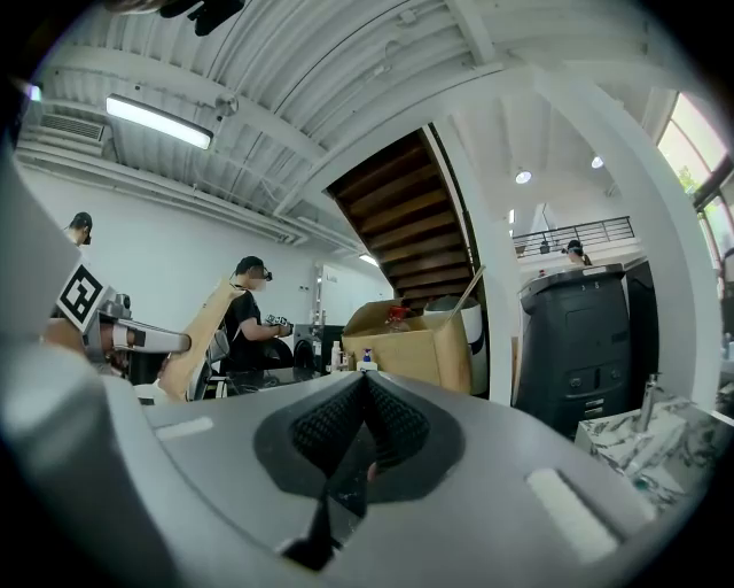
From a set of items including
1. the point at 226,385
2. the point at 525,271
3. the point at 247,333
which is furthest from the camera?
the point at 525,271

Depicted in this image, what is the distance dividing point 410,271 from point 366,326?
1.620m

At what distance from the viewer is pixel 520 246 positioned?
4752 millimetres

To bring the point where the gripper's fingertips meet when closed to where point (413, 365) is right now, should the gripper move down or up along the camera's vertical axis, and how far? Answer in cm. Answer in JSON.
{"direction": "down", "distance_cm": 23.5}

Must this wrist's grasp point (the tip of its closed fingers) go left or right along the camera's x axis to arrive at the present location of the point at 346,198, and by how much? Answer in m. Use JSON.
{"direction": "left", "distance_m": 0.257}

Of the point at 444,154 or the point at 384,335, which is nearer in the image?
the point at 384,335

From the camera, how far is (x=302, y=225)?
239.7 cm

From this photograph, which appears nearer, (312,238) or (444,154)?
(444,154)

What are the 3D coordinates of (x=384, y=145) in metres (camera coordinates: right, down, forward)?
(0.145, -1.269, 1.267)

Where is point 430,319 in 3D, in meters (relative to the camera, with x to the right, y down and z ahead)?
(0.423, 0.206, 1.131)

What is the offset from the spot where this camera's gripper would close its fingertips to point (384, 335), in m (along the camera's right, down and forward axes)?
(0.075, 0.139, 0.594)

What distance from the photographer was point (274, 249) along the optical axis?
8.675 feet

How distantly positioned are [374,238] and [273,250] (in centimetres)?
168.0

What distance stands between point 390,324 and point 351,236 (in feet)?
7.688

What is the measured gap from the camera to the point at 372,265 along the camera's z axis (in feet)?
14.099

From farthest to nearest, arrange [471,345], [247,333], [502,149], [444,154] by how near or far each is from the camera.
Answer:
[502,149] → [444,154] → [471,345] → [247,333]

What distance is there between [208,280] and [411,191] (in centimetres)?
281.9

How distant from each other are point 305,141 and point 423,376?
81.36 inches

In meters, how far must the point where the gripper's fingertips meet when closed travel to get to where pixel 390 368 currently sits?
0.641

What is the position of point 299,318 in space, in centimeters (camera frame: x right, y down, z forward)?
(-116.0, 49.5, 280.9)

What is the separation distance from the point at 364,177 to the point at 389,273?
1.437 m

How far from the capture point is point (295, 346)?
165.5 centimetres

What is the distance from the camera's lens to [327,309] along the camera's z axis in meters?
3.212

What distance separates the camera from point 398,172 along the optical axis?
1610mm

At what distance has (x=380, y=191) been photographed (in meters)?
1.822

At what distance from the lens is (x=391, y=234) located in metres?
2.193

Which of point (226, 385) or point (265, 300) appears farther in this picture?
point (265, 300)
